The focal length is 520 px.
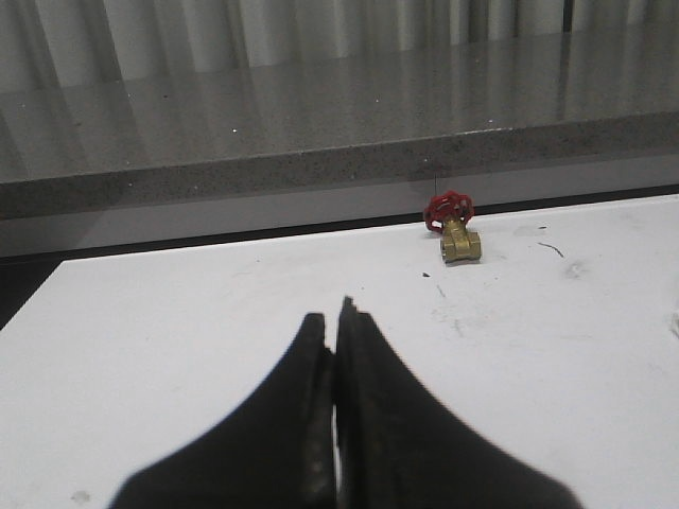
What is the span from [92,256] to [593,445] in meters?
0.52

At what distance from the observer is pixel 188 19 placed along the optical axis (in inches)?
42.53

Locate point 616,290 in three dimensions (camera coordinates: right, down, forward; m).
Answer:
(0.225, 0.048, 0.428)

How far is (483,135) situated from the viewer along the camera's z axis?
0.54 m

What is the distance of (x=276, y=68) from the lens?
1074 mm

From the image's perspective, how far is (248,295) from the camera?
0.48 metres

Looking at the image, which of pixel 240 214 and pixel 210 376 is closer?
pixel 210 376

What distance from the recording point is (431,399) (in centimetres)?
8.4

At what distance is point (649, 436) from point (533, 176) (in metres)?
0.32

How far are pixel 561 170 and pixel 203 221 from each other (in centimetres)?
39.4

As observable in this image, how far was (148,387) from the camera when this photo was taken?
1.245 ft

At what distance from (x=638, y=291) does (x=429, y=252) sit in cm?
17.9

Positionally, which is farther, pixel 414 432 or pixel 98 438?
pixel 98 438

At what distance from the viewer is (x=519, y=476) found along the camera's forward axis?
0.06m

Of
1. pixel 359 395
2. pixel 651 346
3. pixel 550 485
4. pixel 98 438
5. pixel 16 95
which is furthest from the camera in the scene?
pixel 16 95

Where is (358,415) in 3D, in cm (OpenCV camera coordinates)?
(0.3, 2.9, 8.2)

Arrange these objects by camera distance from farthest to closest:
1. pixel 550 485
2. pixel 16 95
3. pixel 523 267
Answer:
pixel 16 95 → pixel 523 267 → pixel 550 485

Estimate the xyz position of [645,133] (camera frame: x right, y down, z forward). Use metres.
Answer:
(0.313, -0.100, 0.538)

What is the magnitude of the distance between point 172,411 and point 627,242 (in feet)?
1.39

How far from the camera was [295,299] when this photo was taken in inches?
18.23

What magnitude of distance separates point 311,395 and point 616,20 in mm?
1272

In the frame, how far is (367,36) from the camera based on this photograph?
3.703 ft

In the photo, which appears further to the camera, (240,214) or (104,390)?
(240,214)
